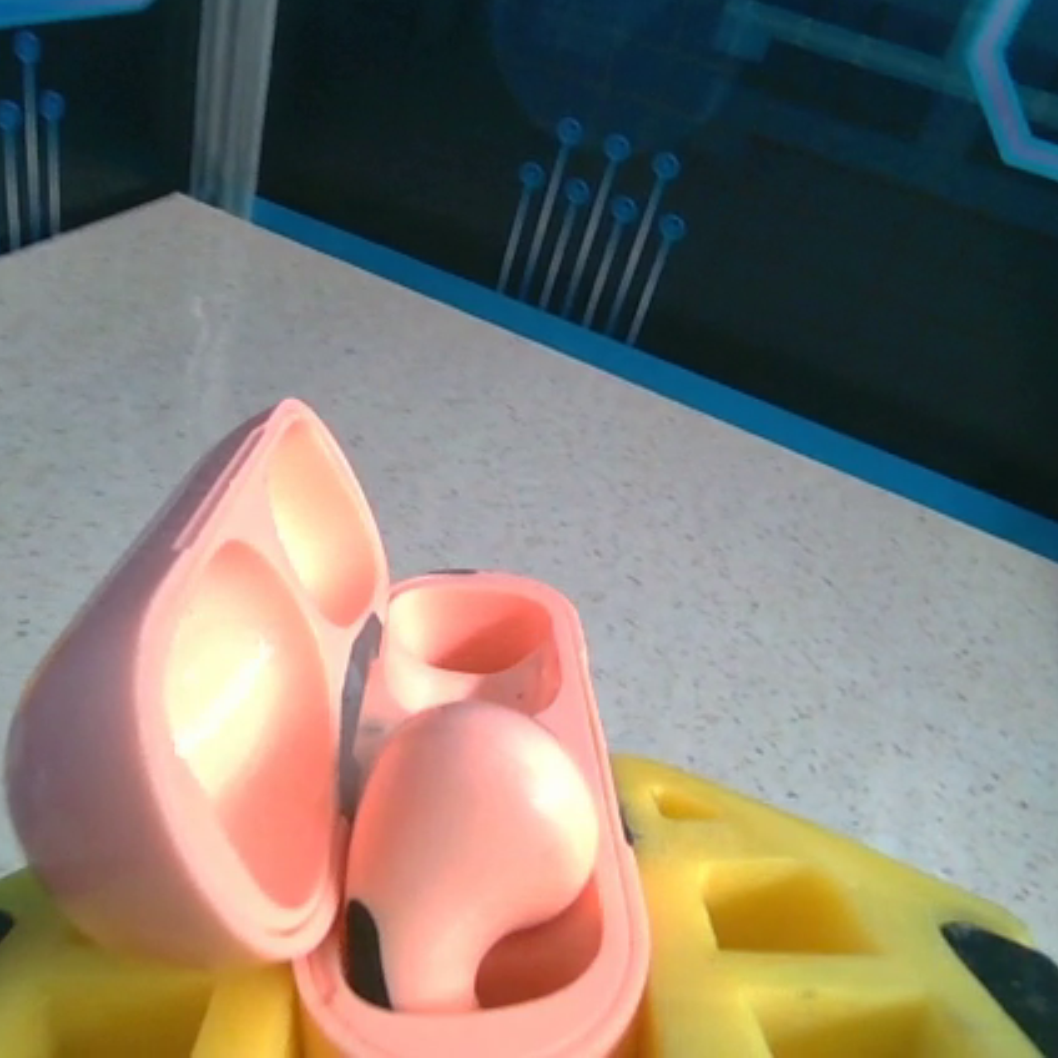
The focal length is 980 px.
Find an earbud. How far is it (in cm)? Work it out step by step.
Position in the image: (472, 844)
Edge pixels: (347, 853), (592, 862)
Span in the image = sqrt((592 - 347)^2 + (862 - 853)^2) = 245 px
Real span: about 1.4 cm
Distance from the camera = focal length * real span / span in the image = 980 * 1.4 / 245 = 5.6 cm
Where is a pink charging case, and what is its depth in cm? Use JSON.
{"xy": [200, 722], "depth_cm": 5.8}
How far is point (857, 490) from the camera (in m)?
0.62
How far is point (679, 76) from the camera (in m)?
0.64
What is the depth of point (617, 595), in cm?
48.9
